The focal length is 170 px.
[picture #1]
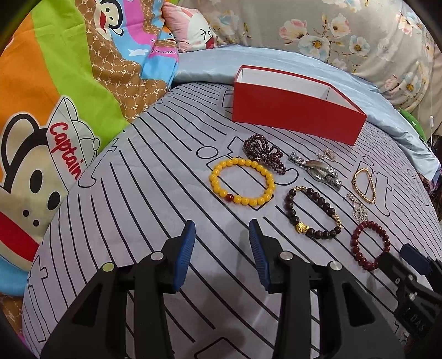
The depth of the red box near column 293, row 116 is 23.1 centimetres.
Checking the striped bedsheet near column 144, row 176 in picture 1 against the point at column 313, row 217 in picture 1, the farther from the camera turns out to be the striped bedsheet near column 144, row 176 in picture 1.
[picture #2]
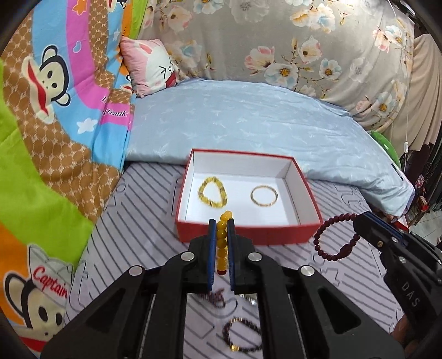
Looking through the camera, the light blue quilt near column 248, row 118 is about 57.8 centimetres away.
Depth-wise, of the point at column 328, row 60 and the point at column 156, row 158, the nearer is the point at column 156, row 158.
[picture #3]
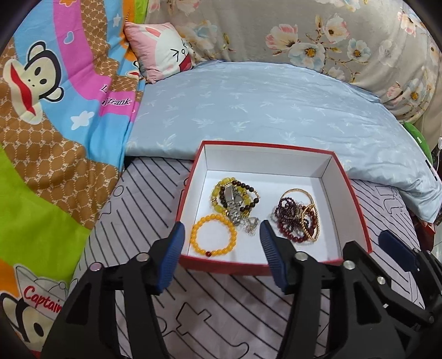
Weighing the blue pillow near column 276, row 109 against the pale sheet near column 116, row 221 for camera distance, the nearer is the pale sheet.
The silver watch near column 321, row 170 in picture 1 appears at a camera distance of 17.9 centimetres.
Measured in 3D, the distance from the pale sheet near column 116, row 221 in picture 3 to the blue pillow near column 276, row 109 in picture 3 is 44.3 centimetres.
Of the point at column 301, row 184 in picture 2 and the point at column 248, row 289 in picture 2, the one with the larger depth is the point at column 301, row 184 in picture 2.
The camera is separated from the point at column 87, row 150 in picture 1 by 19.0 centimetres.
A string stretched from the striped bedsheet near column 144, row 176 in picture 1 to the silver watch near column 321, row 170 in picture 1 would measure 20.5 centimetres.
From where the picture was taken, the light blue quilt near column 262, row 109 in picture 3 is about 40.5 centimetres away.
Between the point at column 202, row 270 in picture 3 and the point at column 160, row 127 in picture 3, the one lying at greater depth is the point at column 160, row 127 in picture 3.
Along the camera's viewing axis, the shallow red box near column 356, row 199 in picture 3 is 17.9 centimetres out.
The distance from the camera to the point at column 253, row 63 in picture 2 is 86.5 centimetres.
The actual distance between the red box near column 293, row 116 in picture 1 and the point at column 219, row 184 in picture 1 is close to 16.3 centimetres.
